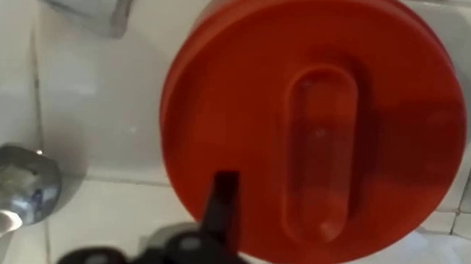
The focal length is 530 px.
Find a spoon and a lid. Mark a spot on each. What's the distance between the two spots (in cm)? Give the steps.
Spoon: pixel (19, 178), depth ≈ 24.5 cm
Lid: pixel (314, 96), depth ≈ 18.2 cm
Offset in the image plane ≈ 13.8 cm
Depth offset = 24.5 − 18.2 = 6.3 cm
Total distance = √(offset in the image plane² + depth offset²) = √(13.8² + 6.3²) = 15.2 cm
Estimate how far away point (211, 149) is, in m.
0.196
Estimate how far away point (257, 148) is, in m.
0.195
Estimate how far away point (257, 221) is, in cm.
20.8
